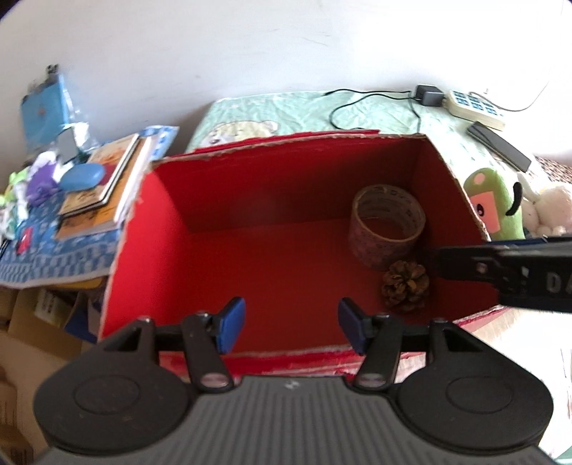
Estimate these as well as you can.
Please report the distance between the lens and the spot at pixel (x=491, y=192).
About 223 millimetres from the camera.
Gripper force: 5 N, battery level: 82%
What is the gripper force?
The gripper force is 5 N.
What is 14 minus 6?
14 minus 6 is 8.
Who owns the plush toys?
Can't tell from the photo.
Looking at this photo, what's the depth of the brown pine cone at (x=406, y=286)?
I'd say 241 millimetres.
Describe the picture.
A black gripper is in front of an open red box holding a brown roll and a pine cone, with plush toys, books and cables on the surfaces around it.
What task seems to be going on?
The gripper seems to be putting items into an open box or taking them out.
